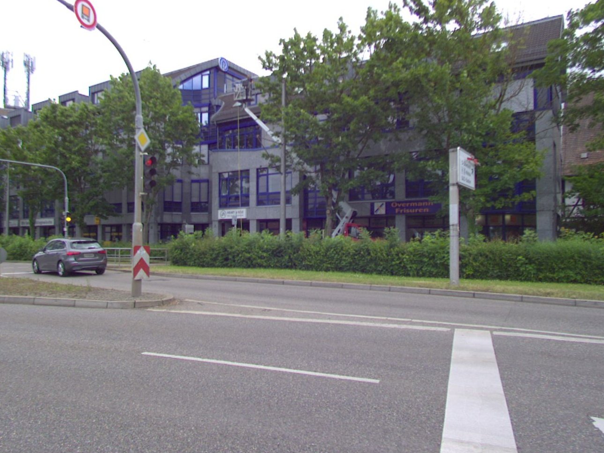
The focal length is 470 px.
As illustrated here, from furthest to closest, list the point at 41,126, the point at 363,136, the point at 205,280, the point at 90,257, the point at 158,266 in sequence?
the point at 41,126 > the point at 363,136 > the point at 158,266 > the point at 90,257 > the point at 205,280

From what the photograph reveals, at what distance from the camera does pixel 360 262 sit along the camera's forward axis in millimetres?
18551

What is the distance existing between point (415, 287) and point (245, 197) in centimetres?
2477

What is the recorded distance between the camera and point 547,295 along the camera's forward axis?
10.4 meters

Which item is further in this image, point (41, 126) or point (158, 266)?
point (41, 126)

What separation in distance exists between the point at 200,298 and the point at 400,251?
918cm

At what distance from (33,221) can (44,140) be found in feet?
32.2

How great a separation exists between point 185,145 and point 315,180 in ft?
36.1

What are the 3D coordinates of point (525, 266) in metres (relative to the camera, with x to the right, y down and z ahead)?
(7.13, 1.24, 15.55)

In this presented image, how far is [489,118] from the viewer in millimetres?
21522

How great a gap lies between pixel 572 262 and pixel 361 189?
1641cm

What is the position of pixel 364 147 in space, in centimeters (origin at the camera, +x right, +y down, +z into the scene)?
(349, -433, 2680)

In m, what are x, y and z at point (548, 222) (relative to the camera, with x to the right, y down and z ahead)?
(12.54, -0.18, 24.85)

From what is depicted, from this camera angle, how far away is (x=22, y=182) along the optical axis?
138 ft

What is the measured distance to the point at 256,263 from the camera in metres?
21.0

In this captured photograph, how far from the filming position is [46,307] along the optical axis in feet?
33.2

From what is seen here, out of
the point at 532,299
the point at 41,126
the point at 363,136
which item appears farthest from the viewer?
the point at 41,126

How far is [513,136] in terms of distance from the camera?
74.5 feet

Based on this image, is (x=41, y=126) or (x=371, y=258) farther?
(x=41, y=126)

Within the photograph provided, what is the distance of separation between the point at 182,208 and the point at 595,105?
31.7 m

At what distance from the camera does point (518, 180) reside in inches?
830

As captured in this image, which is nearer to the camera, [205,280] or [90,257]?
[205,280]

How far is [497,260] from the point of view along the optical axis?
16103mm
